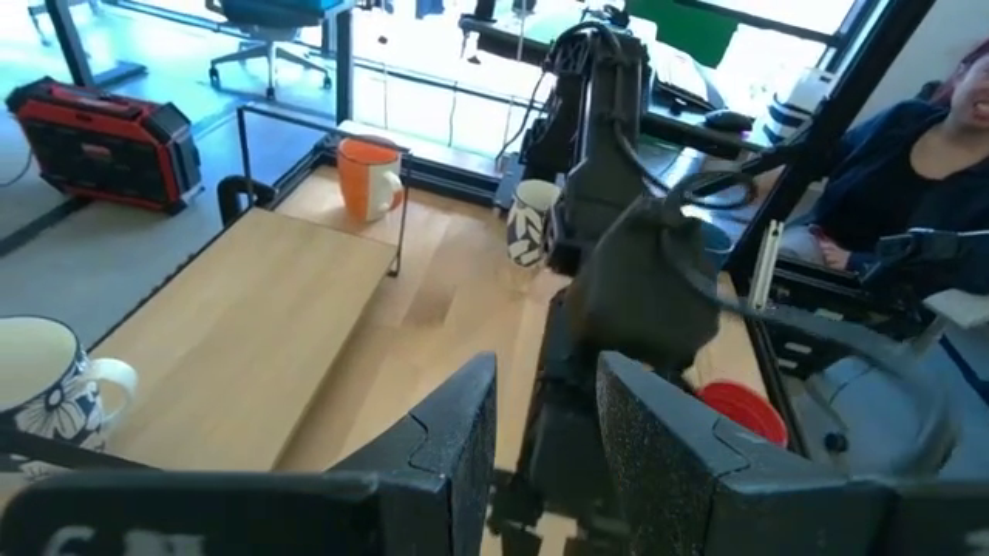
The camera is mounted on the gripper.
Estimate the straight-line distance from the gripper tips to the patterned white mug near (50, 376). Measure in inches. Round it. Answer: About 14 inches straight-line.
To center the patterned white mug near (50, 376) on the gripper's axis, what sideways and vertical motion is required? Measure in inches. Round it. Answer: Move 11 inches to the left and 4 inches down.
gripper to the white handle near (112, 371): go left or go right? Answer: Left for the white handle near (112, 371).
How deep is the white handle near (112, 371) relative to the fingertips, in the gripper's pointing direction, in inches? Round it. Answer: Approx. 7 inches.
